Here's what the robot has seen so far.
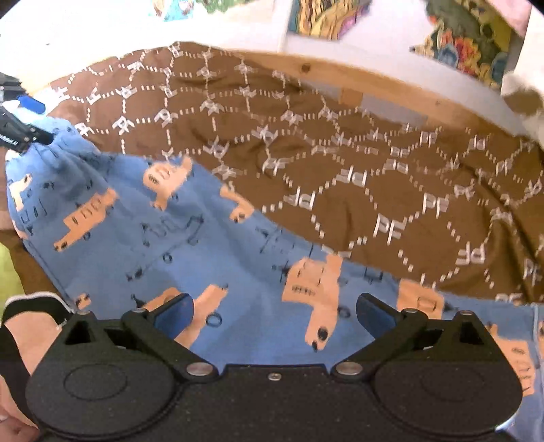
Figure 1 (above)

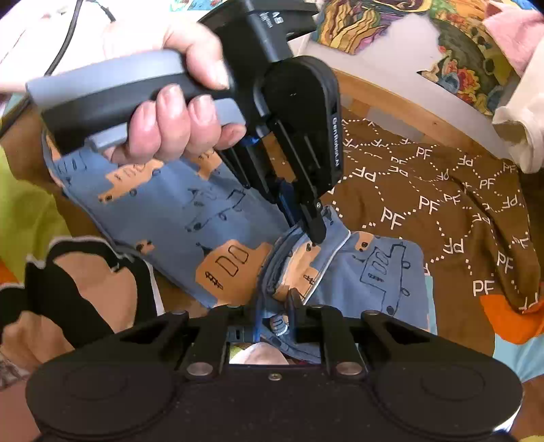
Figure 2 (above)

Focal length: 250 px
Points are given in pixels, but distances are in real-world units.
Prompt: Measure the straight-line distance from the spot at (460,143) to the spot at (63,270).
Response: 27.0 inches.

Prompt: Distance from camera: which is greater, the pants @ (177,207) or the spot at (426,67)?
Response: The spot at (426,67).

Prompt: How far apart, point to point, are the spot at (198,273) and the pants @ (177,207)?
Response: 3.3 inches.

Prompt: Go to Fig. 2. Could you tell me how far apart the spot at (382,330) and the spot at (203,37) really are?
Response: 5.9 inches.

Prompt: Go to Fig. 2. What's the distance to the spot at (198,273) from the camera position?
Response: 6.5 inches.

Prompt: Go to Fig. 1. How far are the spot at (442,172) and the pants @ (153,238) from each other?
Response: 15.1 inches.

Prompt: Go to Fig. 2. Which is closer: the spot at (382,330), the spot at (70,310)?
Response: The spot at (382,330).

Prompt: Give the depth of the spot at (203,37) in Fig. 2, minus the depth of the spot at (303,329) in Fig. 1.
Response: -2.2 inches.

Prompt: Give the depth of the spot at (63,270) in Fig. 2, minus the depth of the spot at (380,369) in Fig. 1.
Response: 2.4 inches.

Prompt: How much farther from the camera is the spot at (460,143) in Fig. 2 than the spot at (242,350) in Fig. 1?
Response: 12.0 inches.

